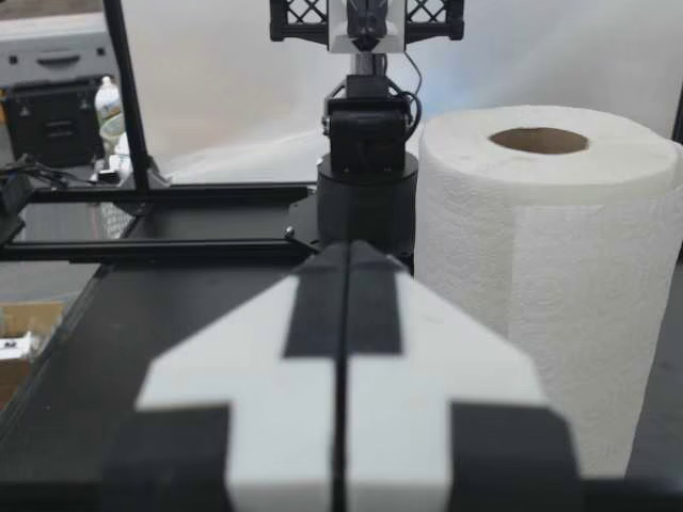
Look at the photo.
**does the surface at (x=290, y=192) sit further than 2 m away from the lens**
Nope.

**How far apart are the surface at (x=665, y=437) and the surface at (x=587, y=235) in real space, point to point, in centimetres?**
Looks like 32.4 cm.

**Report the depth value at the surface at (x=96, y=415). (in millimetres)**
Depth: 576 mm.

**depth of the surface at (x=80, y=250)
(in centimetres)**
Approximately 85.0 cm.

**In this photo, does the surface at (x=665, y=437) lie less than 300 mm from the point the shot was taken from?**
Nope.

